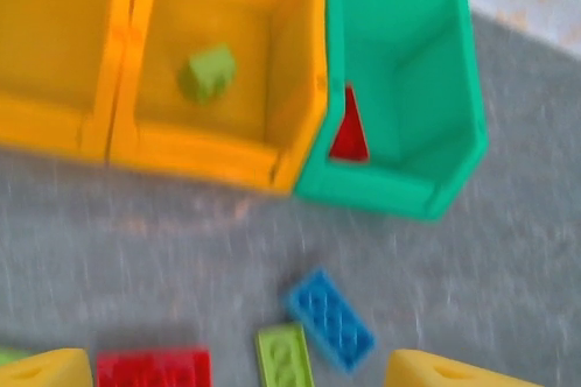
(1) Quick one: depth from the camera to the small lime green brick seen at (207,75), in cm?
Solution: 30.8 cm.
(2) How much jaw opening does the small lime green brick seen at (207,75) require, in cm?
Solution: 4.3 cm.
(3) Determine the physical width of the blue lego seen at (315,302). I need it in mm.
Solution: 34 mm.
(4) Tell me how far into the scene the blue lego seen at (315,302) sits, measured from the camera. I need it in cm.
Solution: 30.4 cm.
